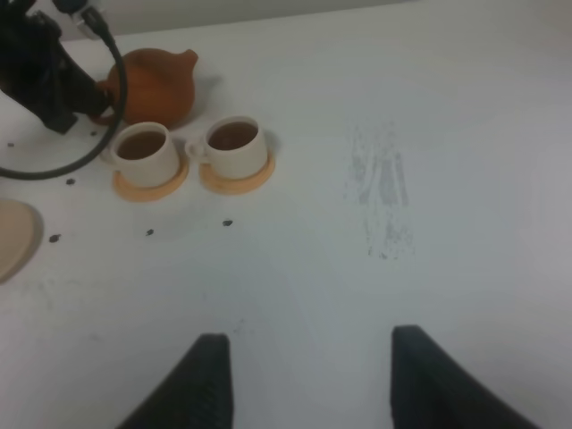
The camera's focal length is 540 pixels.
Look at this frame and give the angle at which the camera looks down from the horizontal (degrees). 48°
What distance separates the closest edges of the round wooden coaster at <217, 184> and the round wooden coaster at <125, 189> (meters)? 0.013 metres
